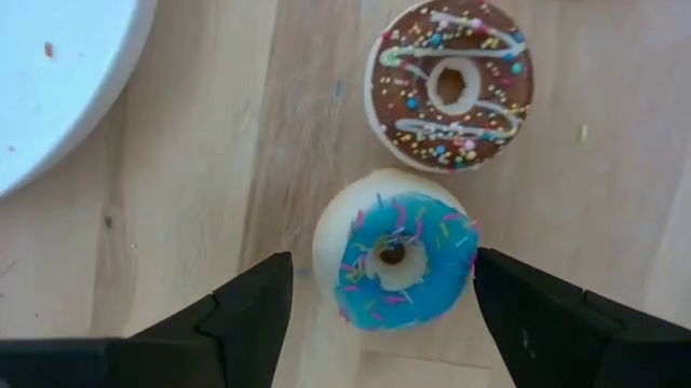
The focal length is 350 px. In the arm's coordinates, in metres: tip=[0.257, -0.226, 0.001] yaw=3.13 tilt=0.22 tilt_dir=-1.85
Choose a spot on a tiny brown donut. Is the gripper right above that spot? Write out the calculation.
Tiny brown donut: pixel (451, 83)
Where the gripper would land: (380, 258)
Gap right in the picture: about 0.018 m
Gap up in the picture: about 0.052 m
Picture right, in the arm's axes = (cos(yaw), sin(yaw)) = (cos(3.13), sin(3.13)) = (-1.000, 0.012)
Picture up, in the arm's axes = (-sin(yaw), cos(yaw)) = (-0.012, -1.000)
Move = gap right * picture right + gap up * picture up = 0.018 * (-1.000, 0.012) + 0.052 * (-0.012, -1.000) = (-0.019, -0.052) m
New position = tip + move = (0.257, -0.226) + (-0.019, -0.052) = (0.238, -0.278) m
Length of the move = sqrt((-0.019)^2 + (-0.052)^2) = 0.055 m
Lined up (within 0.02 m)? 0.055 >= 0.02, so no
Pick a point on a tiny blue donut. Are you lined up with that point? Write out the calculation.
Tiny blue donut: pixel (398, 262)
Where the gripper would land: (380, 258)
Gap right in the picture: about 0.004 m
Gap up in the picture: about 0.002 m
Picture right, in the arm's axes = (cos(yaw), sin(yaw)) = (cos(3.13), sin(3.13)) = (-1.000, 0.012)
Picture up, in the arm's axes = (-sin(yaw), cos(yaw)) = (-0.012, -1.000)
Move = gap right * picture right + gap up * picture up = 0.004 * (-1.000, 0.012) + 0.002 * (-0.012, -1.000) = (-0.004, -0.002) m
New position = tip + move = (0.257, -0.226) + (-0.004, -0.002) = (0.253, -0.228) m
Length of the move = sqrt((-0.004)^2 + (-0.002)^2) = 0.004 m
Lined up (within 0.02 m)? 0.004 < 0.02, so yes
